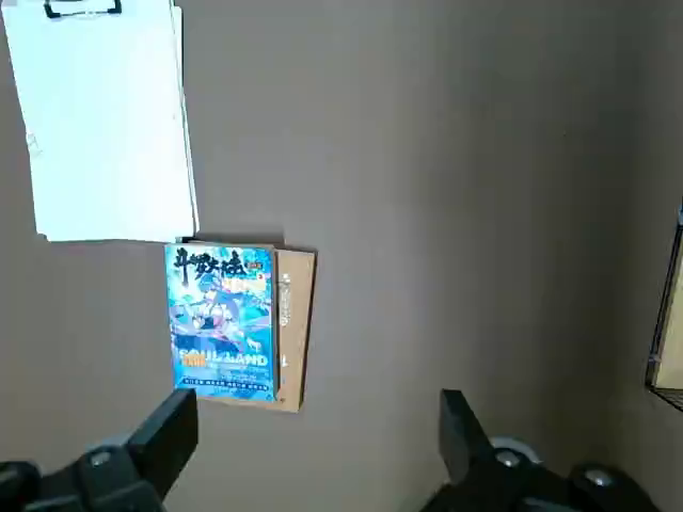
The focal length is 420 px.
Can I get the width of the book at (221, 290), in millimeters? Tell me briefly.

The book at (221, 290) is approximately 147 mm in width.

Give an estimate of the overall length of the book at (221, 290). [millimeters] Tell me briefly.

The length of the book at (221, 290) is about 211 mm.

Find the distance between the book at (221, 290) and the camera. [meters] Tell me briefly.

From the viewpoint of this photo, the book at (221, 290) is 0.539 m away.

